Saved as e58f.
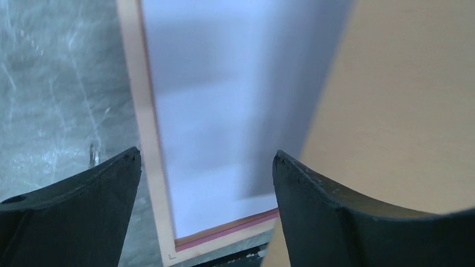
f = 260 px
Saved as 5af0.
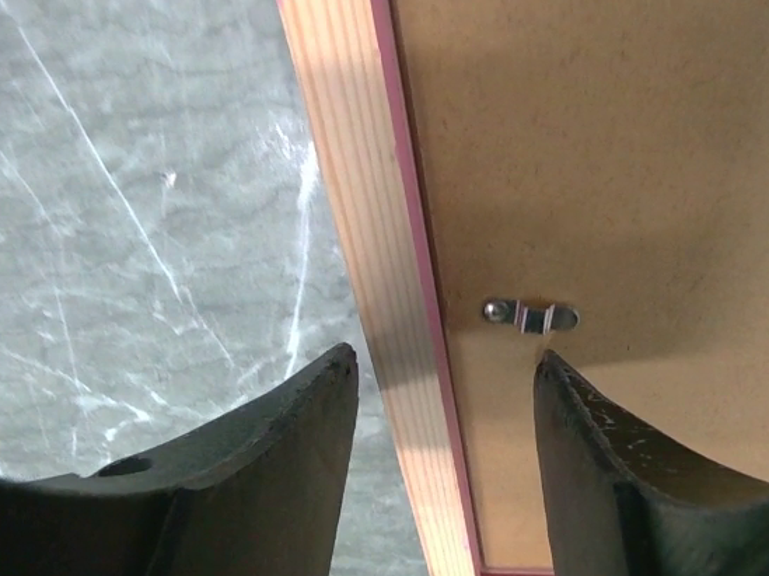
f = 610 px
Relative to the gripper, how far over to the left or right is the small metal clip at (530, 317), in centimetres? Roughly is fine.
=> 2 cm to the right
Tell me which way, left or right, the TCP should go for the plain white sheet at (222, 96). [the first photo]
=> right
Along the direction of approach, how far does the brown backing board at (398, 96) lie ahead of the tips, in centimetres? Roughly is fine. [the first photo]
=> 3 cm
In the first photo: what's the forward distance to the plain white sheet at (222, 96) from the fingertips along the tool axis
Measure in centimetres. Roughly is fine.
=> 11 cm
